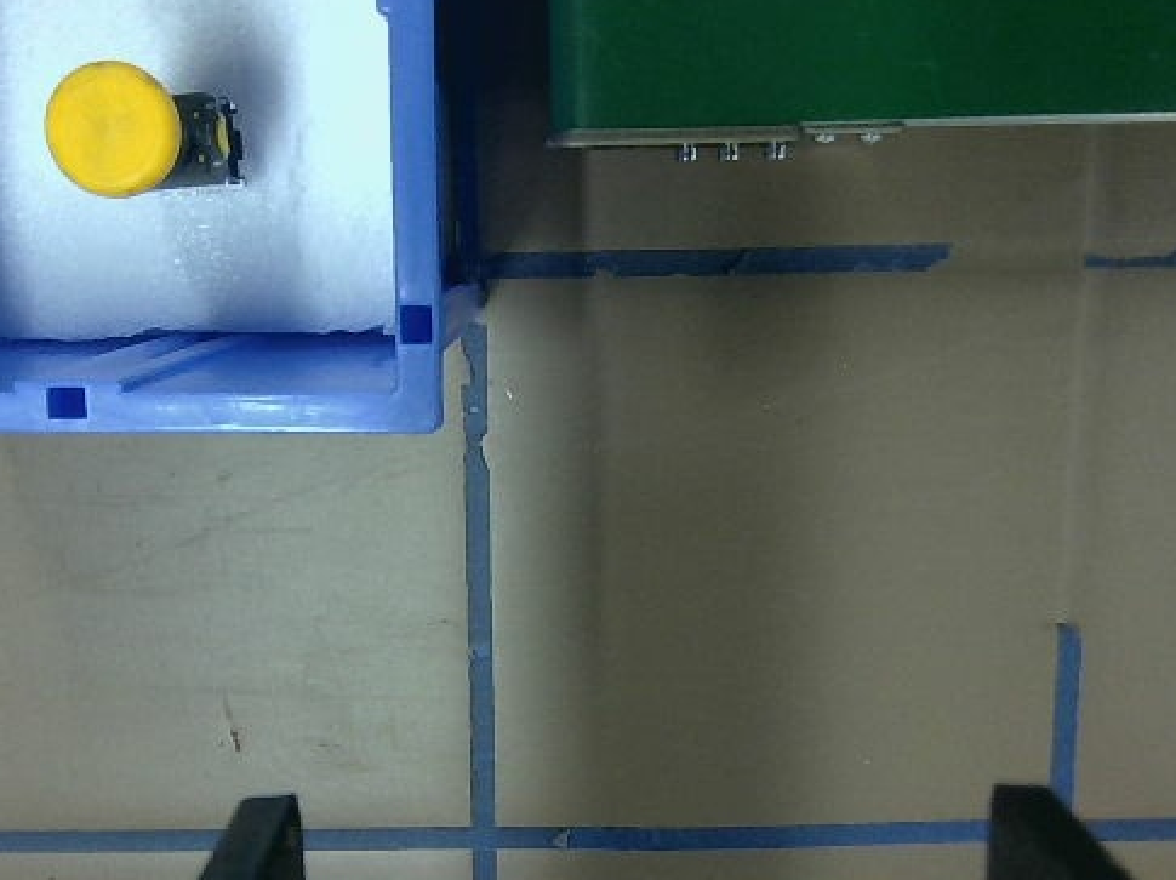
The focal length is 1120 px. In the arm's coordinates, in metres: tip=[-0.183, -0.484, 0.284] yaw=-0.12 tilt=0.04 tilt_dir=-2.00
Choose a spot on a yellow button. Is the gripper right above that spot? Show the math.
Yellow button: pixel (105, 129)
Going straight down, the gripper lands at: (590, 457)
Gap right in the picture ~ -0.141 m
Gap up in the picture ~ 0.117 m
Picture right, in the arm's axes = (cos(yaw), sin(yaw)) = (cos(-0.12), sin(-0.12)) = (0.993, -0.120)
Picture up, in the arm's axes = (-sin(yaw), cos(yaw)) = (0.120, 0.993)
Move = gap right * picture right + gap up * picture up = -0.141 * (0.993, -0.120) + 0.117 * (0.120, 0.993) = (-0.126, 0.133) m
Target = tip + move = (-0.183, -0.484) + (-0.126, 0.133) = (-0.309, -0.351) m
Distance to move = sqrt((-0.126)**2 + 0.133**2) = 0.183 m
Lined up (within 0.02 m)? 0.183 >= 0.02, so no
